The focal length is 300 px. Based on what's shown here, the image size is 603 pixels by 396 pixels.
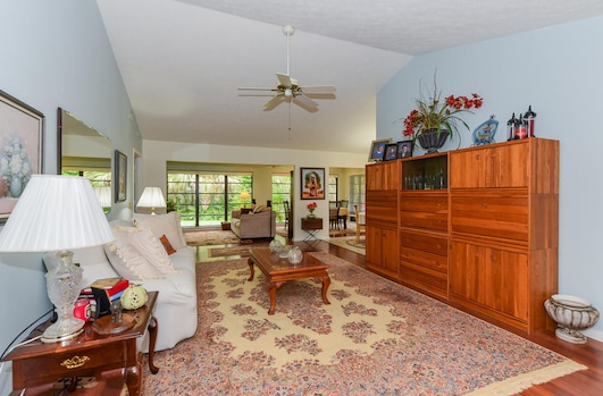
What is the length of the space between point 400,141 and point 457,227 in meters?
1.74

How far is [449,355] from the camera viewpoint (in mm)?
2216

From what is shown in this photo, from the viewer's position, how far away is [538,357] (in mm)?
2163

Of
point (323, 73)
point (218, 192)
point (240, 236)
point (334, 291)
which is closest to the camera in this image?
point (334, 291)

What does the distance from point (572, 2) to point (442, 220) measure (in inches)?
86.0

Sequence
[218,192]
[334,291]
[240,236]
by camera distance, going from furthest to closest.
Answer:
[218,192] > [240,236] > [334,291]

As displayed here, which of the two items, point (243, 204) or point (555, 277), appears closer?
point (555, 277)

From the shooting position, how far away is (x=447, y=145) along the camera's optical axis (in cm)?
385

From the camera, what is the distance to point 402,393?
5.95ft

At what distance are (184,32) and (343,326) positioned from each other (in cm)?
376

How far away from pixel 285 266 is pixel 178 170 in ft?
28.9

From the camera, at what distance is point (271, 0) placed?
114 inches

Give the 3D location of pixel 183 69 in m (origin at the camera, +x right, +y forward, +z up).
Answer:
(-1.70, 4.49, 1.86)

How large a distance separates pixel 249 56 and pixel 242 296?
3176 millimetres

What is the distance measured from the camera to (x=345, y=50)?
13.6ft

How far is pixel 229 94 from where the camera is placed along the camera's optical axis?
5198 mm

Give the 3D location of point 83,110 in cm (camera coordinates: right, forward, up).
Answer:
(-207, 297, 83)

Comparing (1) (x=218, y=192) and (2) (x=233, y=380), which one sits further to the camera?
(1) (x=218, y=192)

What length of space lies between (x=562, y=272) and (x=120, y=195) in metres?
5.51

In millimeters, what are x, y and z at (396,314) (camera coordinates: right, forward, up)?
(966, 2988, -1179)

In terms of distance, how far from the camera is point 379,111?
203 inches

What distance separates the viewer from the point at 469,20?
9.63ft

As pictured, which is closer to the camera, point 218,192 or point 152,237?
point 152,237
